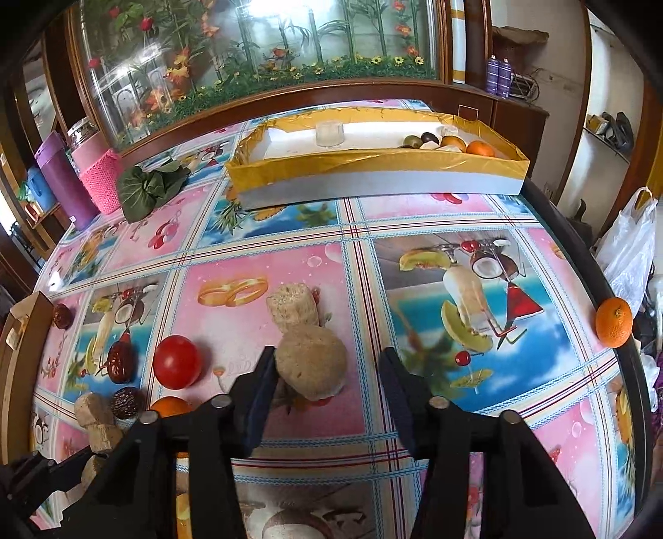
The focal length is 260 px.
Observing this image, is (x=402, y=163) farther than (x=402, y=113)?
No

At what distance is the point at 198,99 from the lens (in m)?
0.86

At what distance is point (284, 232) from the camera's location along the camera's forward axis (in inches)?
7.76

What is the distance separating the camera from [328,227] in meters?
0.20

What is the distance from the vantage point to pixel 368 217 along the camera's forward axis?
0.20m

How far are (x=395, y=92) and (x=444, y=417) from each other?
1.25 metres

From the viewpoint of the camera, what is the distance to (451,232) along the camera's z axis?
6.99 inches

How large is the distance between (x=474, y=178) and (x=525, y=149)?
1.35m

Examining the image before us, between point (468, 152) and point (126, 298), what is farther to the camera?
point (468, 152)

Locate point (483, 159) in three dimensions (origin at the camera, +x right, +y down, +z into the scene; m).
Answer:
(0.137, -0.111, 0.172)

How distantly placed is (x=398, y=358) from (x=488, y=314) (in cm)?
7.8

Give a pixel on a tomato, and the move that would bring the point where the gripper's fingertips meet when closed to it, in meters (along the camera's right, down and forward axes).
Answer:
(177, 362), offset (-0.080, 0.004, -0.016)

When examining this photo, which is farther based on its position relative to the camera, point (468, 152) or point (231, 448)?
point (468, 152)

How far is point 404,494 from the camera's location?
3.27 inches

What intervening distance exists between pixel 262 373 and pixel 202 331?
8.1 centimetres

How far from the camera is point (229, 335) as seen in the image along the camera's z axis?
14.6 centimetres

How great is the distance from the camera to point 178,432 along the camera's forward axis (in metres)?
0.06

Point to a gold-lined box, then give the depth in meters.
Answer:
[373,174], 0.192 meters

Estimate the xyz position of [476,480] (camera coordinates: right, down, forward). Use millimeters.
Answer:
(71, 93, 79)
